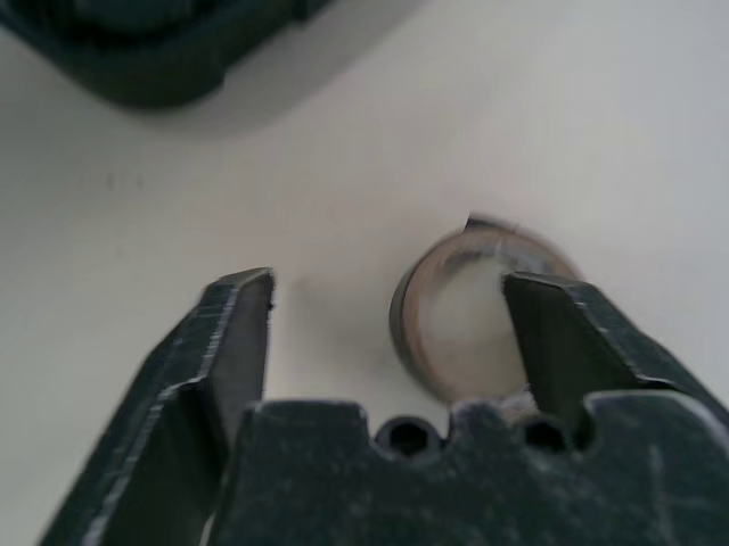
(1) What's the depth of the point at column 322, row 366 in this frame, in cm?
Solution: About 11.4 cm from the camera.
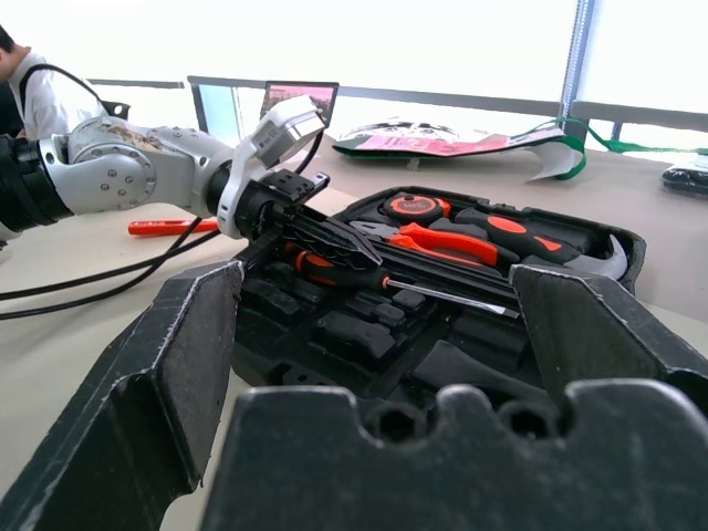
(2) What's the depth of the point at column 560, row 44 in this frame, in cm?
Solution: About 81.5 cm from the camera.
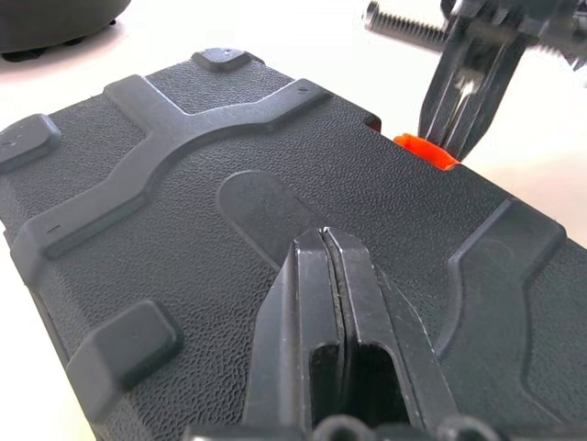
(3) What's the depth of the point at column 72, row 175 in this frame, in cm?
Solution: About 14.0 cm from the camera.
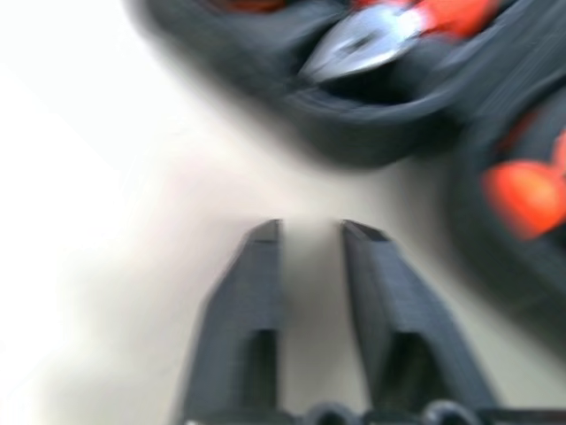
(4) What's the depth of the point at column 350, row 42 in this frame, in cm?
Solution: About 10.3 cm from the camera.
